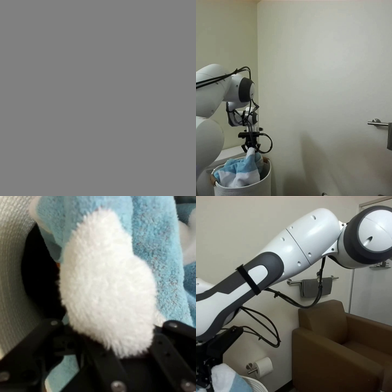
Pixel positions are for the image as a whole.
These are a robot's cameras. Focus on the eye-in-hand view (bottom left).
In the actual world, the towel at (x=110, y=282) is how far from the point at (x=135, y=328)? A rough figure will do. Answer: 3cm.
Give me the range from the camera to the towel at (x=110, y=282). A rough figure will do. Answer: 11cm.
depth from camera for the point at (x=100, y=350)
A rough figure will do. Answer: 9cm.
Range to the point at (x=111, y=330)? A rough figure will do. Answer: 11cm.
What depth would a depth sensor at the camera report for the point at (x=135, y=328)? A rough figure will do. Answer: 11cm.
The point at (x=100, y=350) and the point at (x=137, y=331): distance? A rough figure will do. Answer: 3cm.
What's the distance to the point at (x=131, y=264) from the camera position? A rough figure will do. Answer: 12cm.
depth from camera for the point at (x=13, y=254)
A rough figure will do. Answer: 29cm.
